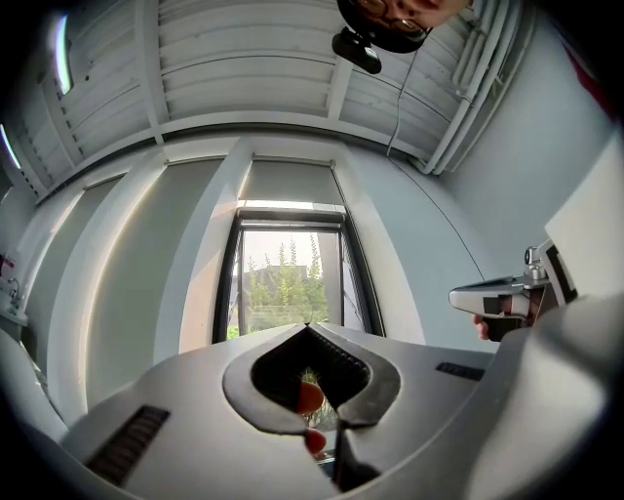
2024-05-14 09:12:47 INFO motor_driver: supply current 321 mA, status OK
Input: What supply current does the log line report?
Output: 321 mA
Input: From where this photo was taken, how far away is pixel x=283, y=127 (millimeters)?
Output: 1180 mm
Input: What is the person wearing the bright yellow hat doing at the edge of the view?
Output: The headwear is black, not yellow.
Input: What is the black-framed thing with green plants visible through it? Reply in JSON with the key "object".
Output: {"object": "window"}
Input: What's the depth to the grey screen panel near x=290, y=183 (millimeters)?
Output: 1062 mm
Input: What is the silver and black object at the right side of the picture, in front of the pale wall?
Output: It looks like another gripper or a similar handheld device, with fingers visible beneath it.
